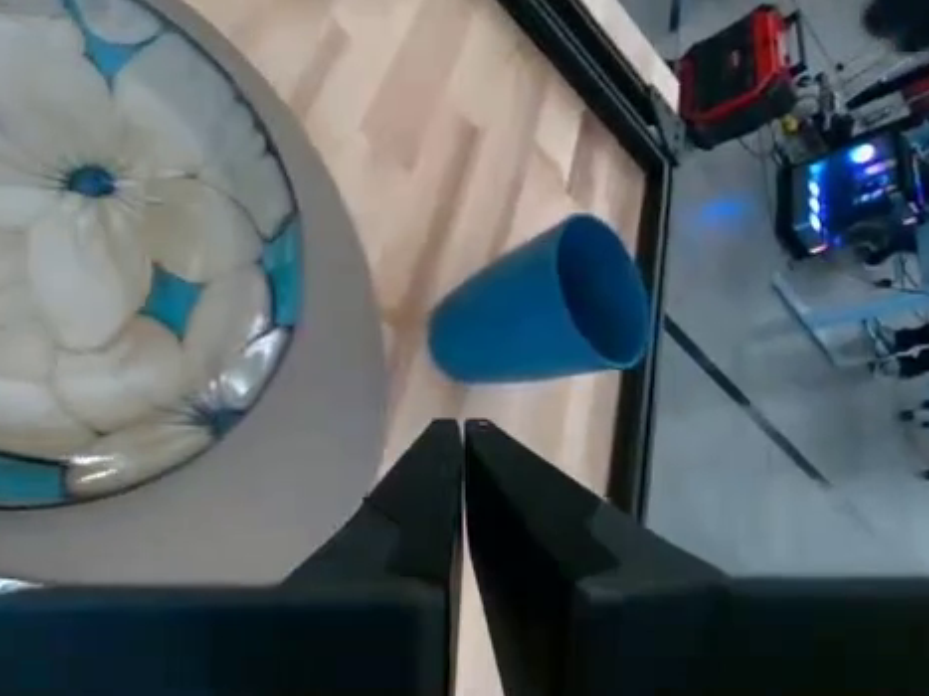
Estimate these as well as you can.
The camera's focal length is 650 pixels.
What's the biggest dimension of the dark-blue cup, in inches?
4 inches
how wide would u say the dark-blue cup is
(in inches)
3 inches
